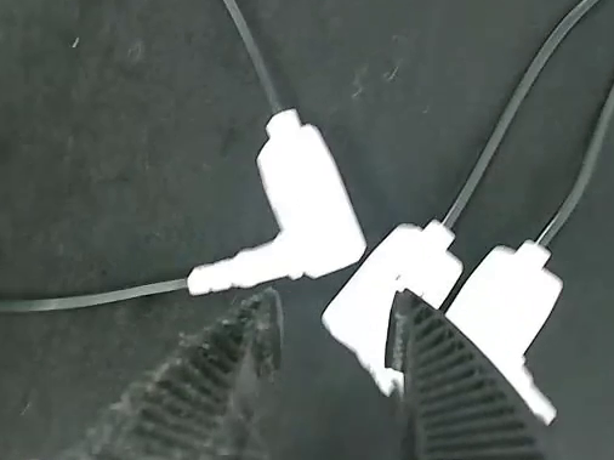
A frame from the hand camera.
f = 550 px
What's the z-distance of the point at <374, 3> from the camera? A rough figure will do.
around 204 mm

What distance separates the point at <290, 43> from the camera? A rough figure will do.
around 200 mm

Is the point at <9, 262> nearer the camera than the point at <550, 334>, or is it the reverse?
the point at <9, 262>

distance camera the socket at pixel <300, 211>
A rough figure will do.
around 207 mm

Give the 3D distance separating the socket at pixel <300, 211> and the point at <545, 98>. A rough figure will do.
around 110 mm

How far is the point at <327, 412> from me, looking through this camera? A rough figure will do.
around 217 mm

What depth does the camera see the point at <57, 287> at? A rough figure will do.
around 194 mm

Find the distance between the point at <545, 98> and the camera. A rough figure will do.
around 221 mm

